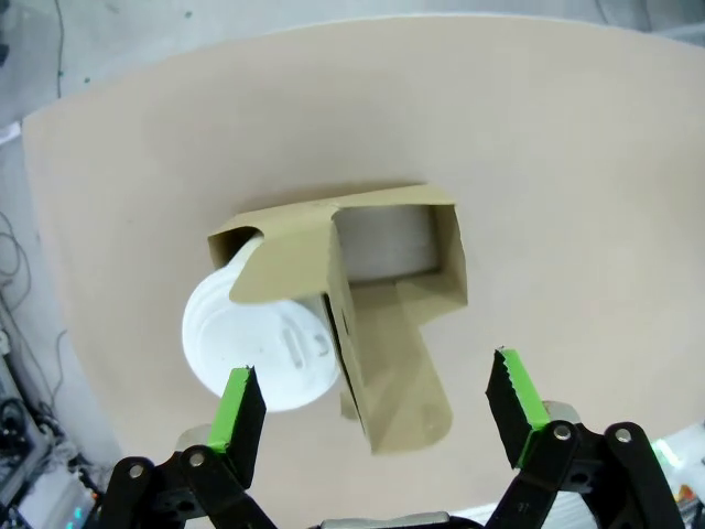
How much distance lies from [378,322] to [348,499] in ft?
1.008

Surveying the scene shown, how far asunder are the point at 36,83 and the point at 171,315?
140.5 cm

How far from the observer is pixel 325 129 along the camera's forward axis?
1.106 feet

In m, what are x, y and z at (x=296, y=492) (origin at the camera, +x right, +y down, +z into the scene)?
(-0.071, 0.283, 0.454)

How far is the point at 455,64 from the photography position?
32.3 centimetres

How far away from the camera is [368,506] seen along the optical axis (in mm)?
466

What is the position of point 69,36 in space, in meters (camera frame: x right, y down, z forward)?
(-1.019, -0.842, 0.999)

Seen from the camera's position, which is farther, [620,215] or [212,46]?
[620,215]

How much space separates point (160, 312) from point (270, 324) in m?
0.247

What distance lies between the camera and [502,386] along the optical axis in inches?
4.67

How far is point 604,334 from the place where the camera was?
40.8 centimetres

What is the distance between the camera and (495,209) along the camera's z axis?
362 millimetres

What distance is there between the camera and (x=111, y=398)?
408 millimetres

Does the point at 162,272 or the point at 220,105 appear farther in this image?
the point at 162,272

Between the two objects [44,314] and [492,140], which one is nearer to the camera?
[492,140]

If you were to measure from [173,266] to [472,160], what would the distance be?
0.303 metres

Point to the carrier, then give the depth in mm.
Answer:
(386, 277), 376 mm

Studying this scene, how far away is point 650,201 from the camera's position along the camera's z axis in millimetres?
364
